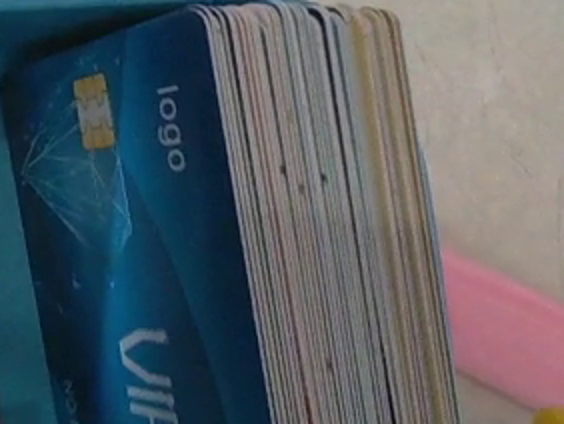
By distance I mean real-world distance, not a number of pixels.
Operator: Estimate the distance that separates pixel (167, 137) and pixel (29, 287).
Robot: Roughly 4.8 centimetres.
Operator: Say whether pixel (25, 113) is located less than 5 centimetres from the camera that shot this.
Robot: No.
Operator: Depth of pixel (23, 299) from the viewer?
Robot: Roughly 13.6 centimetres.
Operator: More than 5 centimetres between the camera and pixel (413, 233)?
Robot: Yes.
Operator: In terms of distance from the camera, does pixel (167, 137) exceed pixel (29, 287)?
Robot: No.
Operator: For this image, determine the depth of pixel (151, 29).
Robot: Roughly 10.4 centimetres.
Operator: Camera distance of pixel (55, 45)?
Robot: Roughly 12.3 centimetres.
